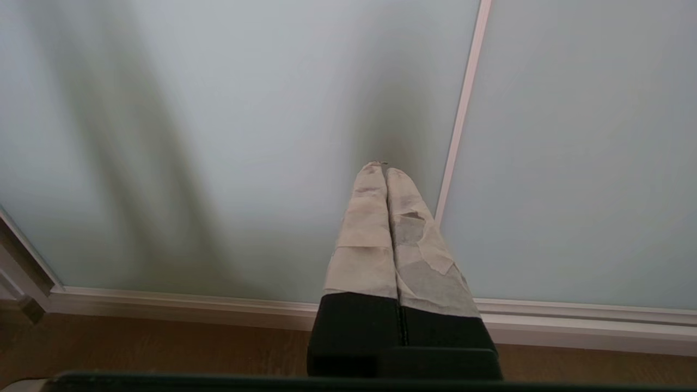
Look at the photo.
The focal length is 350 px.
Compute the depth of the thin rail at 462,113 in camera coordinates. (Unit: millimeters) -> 463mm
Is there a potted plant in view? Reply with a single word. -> No
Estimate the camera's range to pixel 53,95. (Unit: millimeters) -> 492mm
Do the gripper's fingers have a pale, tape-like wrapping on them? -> Yes, they do
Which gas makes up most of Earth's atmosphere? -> Nitrogen
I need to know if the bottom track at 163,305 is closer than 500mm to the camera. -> no
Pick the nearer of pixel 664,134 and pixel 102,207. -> pixel 664,134
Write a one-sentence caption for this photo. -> A two-fingered gripper points toward pale, frosted-looking panels above a brown floor.
